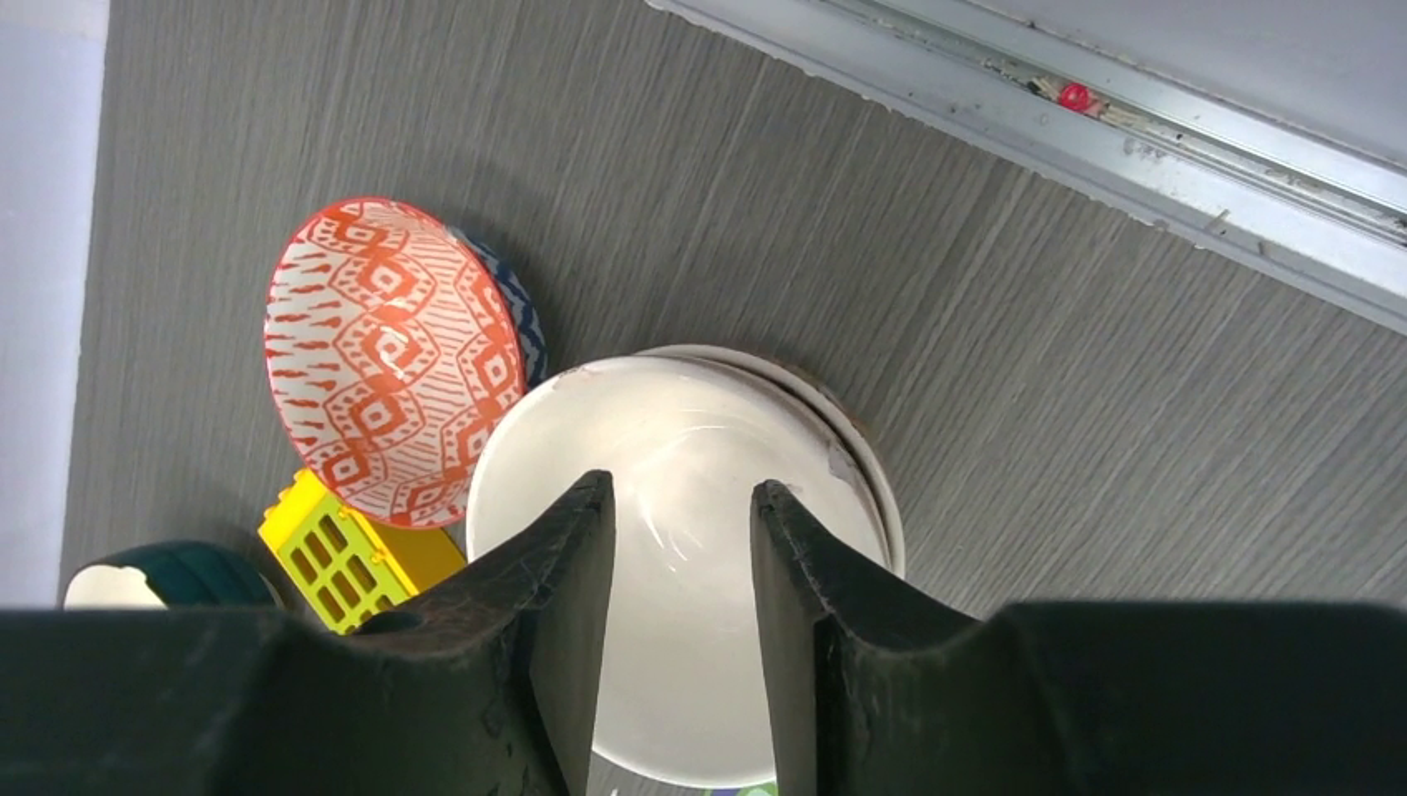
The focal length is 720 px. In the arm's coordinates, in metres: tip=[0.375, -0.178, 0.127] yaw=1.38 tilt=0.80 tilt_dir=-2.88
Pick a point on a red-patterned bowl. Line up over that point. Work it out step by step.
Red-patterned bowl: pixel (394, 355)
Where the gripper would land: (815, 407)
Offset right in the image ≈ -0.172 m
Offset up in the image ≈ 0.013 m
Image right, in the arm's axes = (cos(yaw), sin(yaw)) = (cos(1.38), sin(1.38)) = (0.190, 0.982)
Image up, in the arm's axes = (-sin(yaw), cos(yaw)) = (-0.982, 0.190)
Move = offset right * image right + offset up * image up = -0.172 * (0.190, 0.982) + 0.013 * (-0.982, 0.190) = (-0.045, -0.166) m
New position = tip + move = (0.375, -0.178) + (-0.045, -0.166) = (0.330, -0.344) m
Length of the move = sqrt((-0.045)^2 + (-0.166)^2) = 0.172 m
Lined up to begin with (within 0.02 m)? 0.172 >= 0.02, so no
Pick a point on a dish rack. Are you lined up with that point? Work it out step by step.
Dish rack: pixel (359, 564)
Where the gripper would land: (815, 407)
Offset right in the image ≈ -0.189 m
Offset up in the image ≈ -0.077 m
Image right, in the arm's axes = (cos(yaw), sin(yaw)) = (cos(1.38), sin(1.38)) = (0.190, 0.982)
Image up, in the arm's axes = (-sin(yaw), cos(yaw)) = (-0.982, 0.190)
Move = offset right * image right + offset up * image up = -0.189 * (0.190, 0.982) + (-0.077) * (-0.982, 0.190) = (0.040, -0.200) m
New position = tip + move = (0.375, -0.178) + (0.040, -0.200) = (0.415, -0.378) m
Length of the move = sqrt(0.040^2 + (-0.200)^2) = 0.204 m
Lined up (within 0.02 m)? 0.204 >= 0.02, so no
